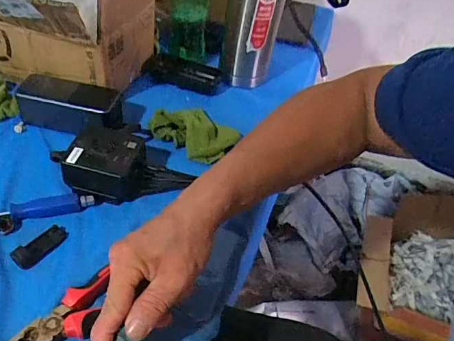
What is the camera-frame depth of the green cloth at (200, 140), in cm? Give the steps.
Edges: (155, 110), (226, 153)
True size across the line of sight ≈ 10.8 cm
Size in the image = √((226 − 155)² + (153 − 110)²) = 83 px
Focal length ≈ 400 px
Depth = focal length × true size / size in the image = 400 × 10.8 / 83 = 52.0 cm
